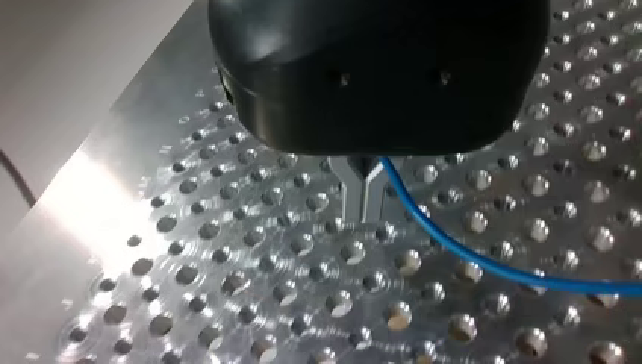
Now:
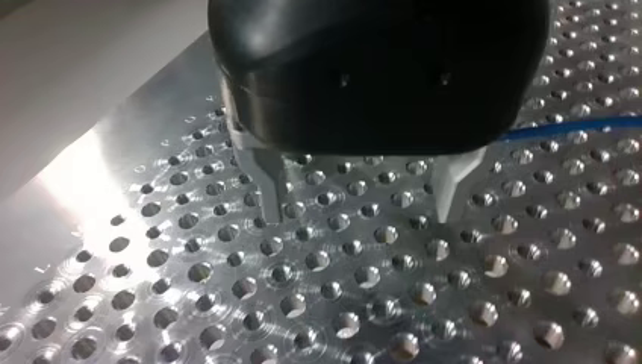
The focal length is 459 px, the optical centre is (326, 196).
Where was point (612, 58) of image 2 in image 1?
out of view
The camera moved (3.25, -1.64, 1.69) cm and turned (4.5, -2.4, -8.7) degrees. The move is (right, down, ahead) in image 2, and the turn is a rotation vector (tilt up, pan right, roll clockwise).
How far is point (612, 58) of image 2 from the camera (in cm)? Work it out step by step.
Same point in image 1: out of view, so can't triangulate
Estimated depth ≈ 24.3 cm
